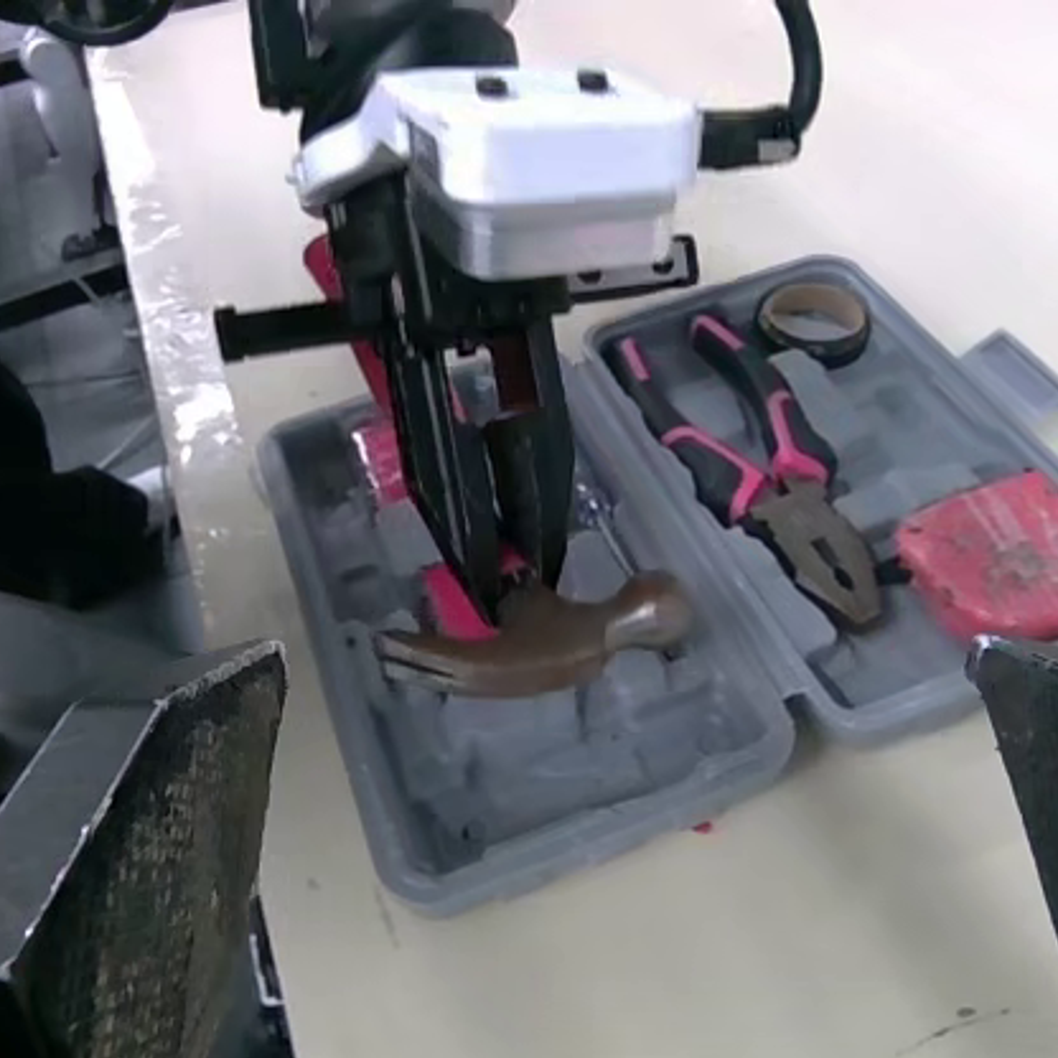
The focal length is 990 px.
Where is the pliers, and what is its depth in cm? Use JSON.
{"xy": [759, 479], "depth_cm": 32.3}
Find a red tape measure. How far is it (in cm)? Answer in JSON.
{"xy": [1018, 555], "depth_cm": 29.0}
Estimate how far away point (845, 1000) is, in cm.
24.0
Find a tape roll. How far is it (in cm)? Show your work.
Position in the image: (820, 316)
Endpoints: (763, 300), (869, 337)
Size in the image = sqrt((869 - 763)**2 + (337 - 300)**2) = 112 px
Physical size ~ 4.3 cm
Depth = focal length * physical size / size in the image = 990 * 4.3 / 112 = 38.0 cm
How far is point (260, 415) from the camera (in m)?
0.400
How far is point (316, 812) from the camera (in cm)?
28.8
